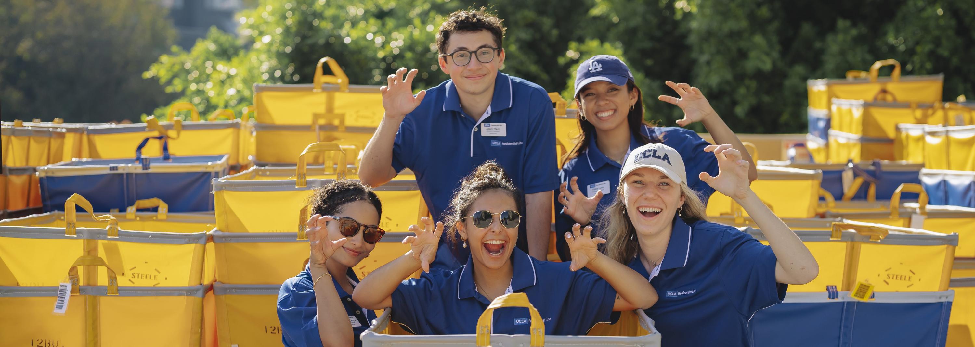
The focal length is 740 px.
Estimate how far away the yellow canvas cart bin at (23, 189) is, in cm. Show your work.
Endpoints: (5, 164), (5, 213)
Physical span ≈ 35.5 cm
Span in the image = 213 − 164 = 49 px
Depth = focal length × physical span ÷ span in the image = 740 × 35.5 ÷ 49 = 536.1 cm
